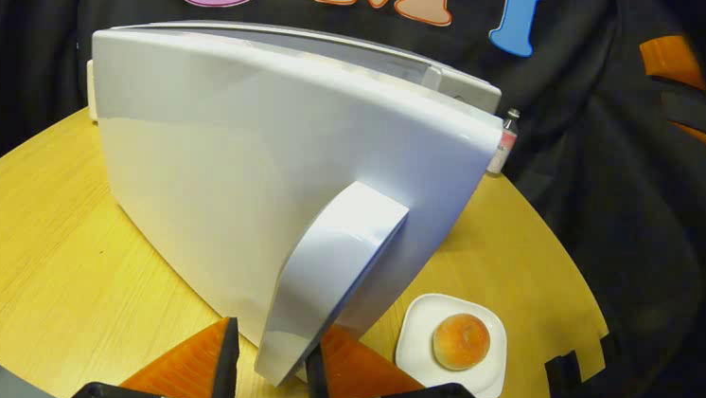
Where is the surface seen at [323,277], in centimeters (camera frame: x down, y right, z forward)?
(2.5, -0.8, 8.2)

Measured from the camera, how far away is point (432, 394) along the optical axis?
0.236 ft

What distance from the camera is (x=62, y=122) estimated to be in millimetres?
427

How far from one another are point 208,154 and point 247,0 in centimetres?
68.7

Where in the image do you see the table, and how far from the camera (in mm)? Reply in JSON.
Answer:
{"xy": [45, 273], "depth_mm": 180}

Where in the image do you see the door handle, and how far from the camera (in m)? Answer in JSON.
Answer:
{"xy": [335, 273], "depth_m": 0.082}

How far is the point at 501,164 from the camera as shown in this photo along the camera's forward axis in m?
0.662

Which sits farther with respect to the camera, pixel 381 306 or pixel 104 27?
pixel 104 27

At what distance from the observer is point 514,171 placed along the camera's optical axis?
877mm

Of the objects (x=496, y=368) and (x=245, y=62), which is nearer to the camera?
(x=245, y=62)

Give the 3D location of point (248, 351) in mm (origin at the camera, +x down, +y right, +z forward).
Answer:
(148, -80, 216)

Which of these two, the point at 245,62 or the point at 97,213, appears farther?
the point at 97,213

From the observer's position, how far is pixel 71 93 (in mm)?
553

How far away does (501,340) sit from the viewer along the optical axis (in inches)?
11.08

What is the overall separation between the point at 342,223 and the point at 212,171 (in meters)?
0.086

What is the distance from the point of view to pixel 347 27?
612mm

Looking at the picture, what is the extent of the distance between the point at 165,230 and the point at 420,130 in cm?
21.8

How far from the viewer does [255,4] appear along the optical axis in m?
0.559

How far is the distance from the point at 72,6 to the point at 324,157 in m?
1.000
